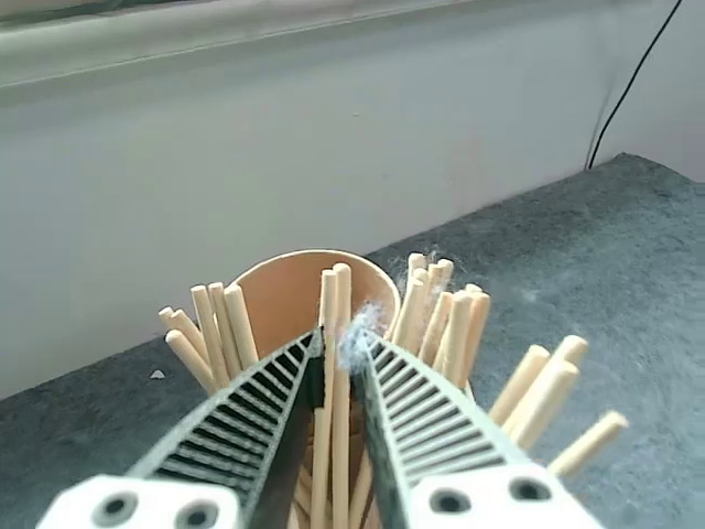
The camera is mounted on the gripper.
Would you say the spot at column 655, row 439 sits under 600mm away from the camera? Yes.
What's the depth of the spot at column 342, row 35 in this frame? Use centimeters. Roughly 40.6cm.
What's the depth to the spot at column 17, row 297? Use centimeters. 38.0cm, roughly.
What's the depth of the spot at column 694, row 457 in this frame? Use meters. Approximately 0.324m.
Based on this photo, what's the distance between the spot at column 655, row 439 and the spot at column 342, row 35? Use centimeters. Approximately 37.8cm.
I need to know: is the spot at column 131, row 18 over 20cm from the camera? Yes.
